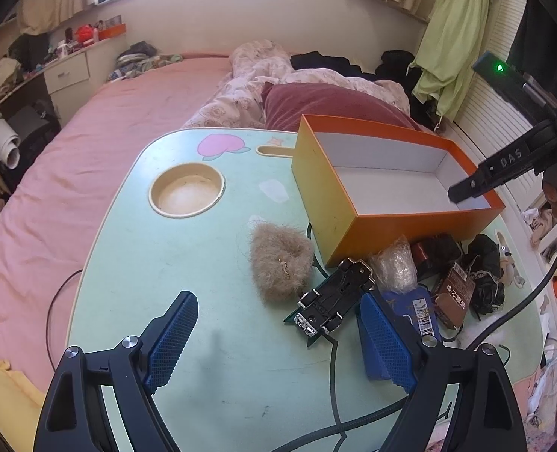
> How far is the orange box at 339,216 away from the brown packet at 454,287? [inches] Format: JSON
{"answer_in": 5.5}
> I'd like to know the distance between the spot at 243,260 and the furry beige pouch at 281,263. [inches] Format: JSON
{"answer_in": 1.8}
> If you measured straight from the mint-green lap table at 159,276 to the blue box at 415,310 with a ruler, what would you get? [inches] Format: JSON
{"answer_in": 8.0}
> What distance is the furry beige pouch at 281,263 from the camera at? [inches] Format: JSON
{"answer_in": 6.0}
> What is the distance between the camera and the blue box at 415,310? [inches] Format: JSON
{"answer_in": 5.9}
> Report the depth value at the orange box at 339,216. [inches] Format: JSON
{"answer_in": 6.4}
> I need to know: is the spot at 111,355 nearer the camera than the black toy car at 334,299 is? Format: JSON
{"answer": true}
